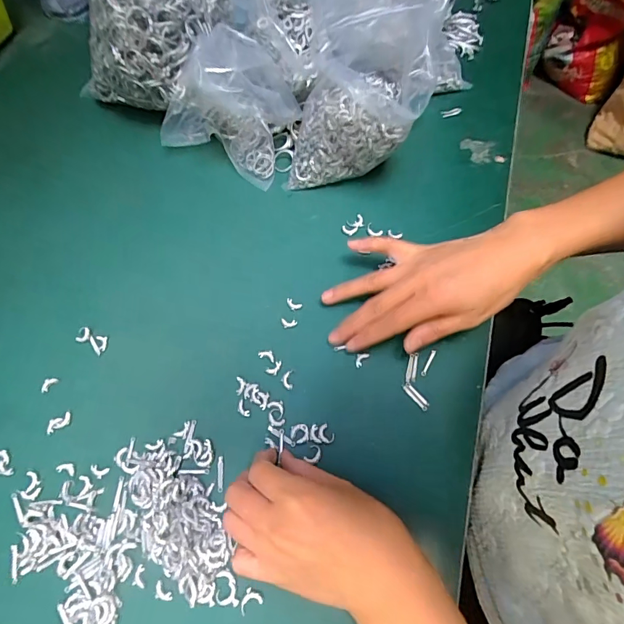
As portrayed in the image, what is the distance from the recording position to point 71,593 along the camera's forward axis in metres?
0.270

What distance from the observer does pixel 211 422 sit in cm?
31.4

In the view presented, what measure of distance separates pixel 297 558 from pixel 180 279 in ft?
0.802

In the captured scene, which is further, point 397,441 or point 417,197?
point 417,197

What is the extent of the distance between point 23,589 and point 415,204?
0.426 meters

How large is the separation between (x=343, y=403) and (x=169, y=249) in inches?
8.42

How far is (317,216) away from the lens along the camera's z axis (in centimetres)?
39.1

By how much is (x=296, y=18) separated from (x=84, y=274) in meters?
0.311

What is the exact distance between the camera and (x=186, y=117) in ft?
1.359

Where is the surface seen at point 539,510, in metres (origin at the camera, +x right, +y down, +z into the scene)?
(0.123, 0.108, 0.222)

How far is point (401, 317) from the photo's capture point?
0.310 meters

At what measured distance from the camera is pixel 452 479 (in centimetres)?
29.4

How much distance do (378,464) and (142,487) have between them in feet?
0.560

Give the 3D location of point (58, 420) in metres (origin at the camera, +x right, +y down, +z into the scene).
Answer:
(-0.196, 0.084, 0.316)

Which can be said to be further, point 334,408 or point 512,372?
point 512,372

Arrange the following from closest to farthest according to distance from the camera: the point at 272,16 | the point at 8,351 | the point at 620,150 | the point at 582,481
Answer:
the point at 582,481, the point at 8,351, the point at 272,16, the point at 620,150

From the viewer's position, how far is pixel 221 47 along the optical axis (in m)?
0.374

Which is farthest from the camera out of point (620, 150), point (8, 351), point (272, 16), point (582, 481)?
point (620, 150)

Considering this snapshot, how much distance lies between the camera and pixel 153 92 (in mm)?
401

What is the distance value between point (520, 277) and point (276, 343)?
0.632 feet

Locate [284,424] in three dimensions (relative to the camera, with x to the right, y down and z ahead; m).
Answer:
(-0.021, 0.086, 0.312)

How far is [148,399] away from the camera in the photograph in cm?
32.3

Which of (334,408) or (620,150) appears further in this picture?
(620,150)
